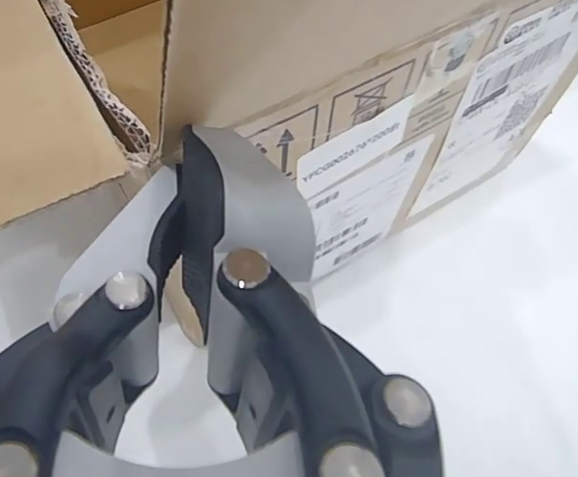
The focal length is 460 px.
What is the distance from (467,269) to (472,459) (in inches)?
3.75

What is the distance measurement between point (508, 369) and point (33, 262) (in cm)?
27.5

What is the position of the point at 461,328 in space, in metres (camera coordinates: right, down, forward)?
(0.089, 0.049, 0.286)

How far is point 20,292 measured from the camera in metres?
0.27

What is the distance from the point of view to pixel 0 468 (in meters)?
0.06

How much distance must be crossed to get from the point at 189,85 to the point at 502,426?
239 millimetres

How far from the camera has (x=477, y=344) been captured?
0.929 ft

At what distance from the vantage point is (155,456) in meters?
0.24

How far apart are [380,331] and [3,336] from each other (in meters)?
0.21

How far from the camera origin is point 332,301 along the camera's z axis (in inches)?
11.37

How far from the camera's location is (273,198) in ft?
0.32

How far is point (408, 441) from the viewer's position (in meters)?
0.08

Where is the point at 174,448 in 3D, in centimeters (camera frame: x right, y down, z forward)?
(-5.8, 10.4, 24.5)

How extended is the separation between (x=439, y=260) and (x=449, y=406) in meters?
0.08

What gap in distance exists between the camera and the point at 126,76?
35.2 centimetres

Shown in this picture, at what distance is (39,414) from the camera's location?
6.6cm

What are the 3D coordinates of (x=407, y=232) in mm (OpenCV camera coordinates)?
(69, 0, 311)
